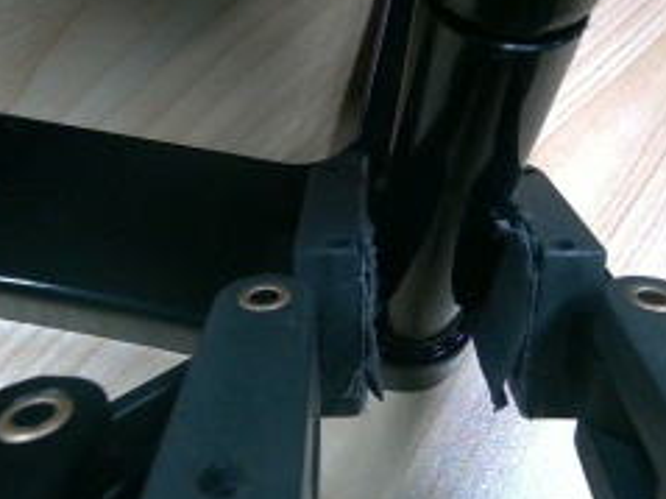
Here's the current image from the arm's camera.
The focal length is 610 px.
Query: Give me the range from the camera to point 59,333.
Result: 10.5 cm.
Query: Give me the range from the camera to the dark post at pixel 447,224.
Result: 8.5 cm.
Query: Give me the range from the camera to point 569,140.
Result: 14.7 cm.
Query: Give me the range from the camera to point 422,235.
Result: 8.7 cm.
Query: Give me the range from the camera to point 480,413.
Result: 11.1 cm.
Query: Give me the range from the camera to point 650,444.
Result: 5.9 cm.
